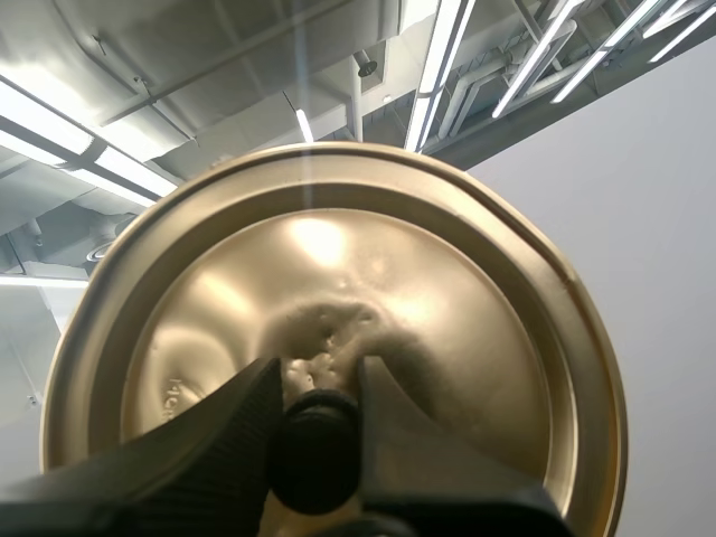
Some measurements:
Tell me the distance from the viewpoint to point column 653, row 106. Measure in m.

Around 0.31 m.

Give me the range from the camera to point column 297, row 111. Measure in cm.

Around 54 cm.

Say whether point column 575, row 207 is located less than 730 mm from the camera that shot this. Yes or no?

Yes.

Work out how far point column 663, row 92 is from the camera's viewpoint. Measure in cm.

Around 31 cm.

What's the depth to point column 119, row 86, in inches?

Around 18 in.

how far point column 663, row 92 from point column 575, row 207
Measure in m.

Around 0.10 m.

